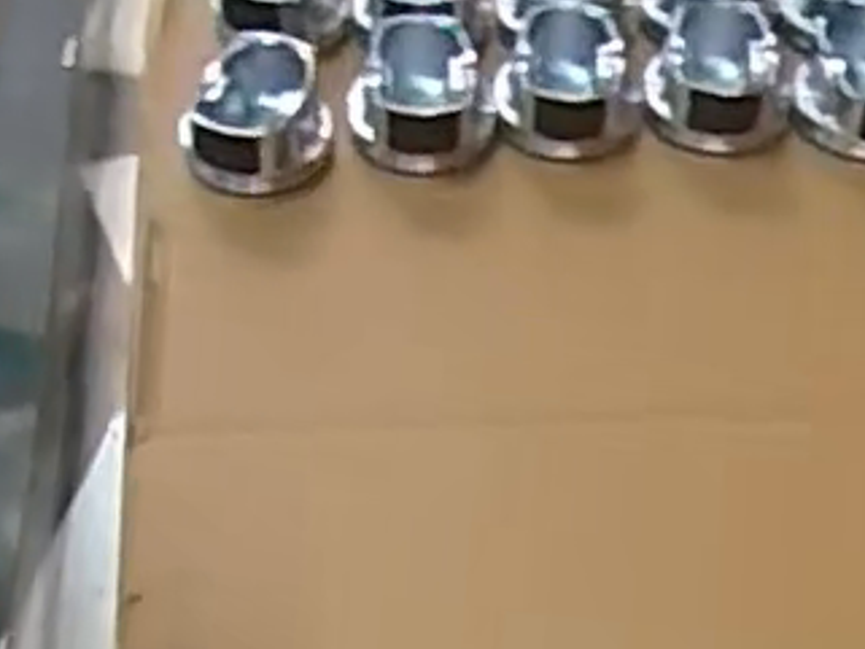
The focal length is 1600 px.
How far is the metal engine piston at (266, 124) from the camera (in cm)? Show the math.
Opposite edges: (258, 30), (258, 198)
Actual size: about 8.0 cm
Size in pixels = 198 - 30 = 168 px
Distance from the camera = focal length * actual size / size in pixels = 1600 * 8.0 / 168 = 76.2 cm
